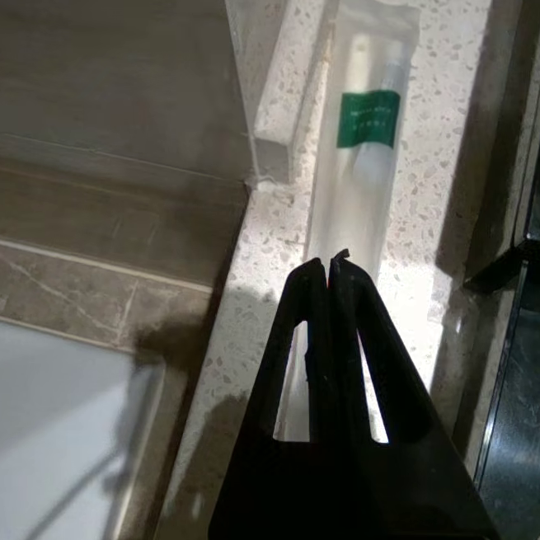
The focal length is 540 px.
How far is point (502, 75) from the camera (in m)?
0.26
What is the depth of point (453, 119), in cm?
25.4
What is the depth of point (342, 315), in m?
0.11
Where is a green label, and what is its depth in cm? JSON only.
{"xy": [368, 108], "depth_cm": 24.4}
